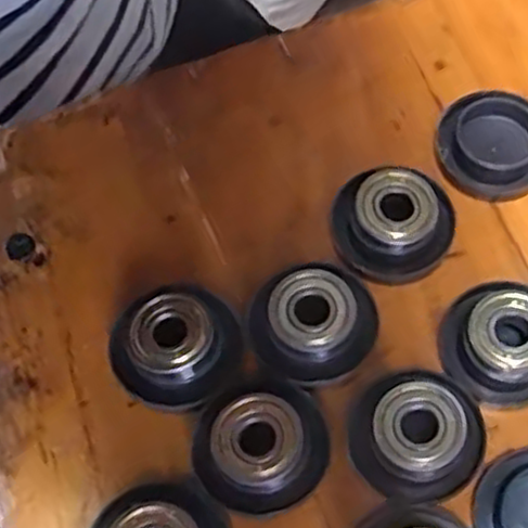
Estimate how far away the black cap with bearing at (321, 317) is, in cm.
19.0
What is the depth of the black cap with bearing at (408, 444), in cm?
17.9
